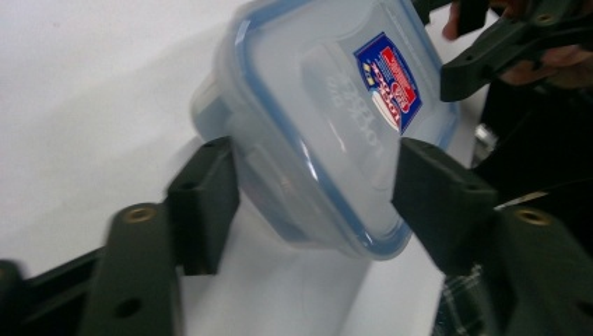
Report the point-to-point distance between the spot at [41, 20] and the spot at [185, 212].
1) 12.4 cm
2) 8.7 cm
1
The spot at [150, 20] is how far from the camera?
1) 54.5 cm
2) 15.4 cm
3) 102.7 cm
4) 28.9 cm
2
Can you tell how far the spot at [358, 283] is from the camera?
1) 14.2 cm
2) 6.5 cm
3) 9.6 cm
1
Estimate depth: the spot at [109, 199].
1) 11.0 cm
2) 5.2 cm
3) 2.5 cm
1
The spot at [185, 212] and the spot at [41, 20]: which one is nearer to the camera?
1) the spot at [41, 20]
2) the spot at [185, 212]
2
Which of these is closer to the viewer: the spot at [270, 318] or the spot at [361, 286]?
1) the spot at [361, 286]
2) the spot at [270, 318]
2
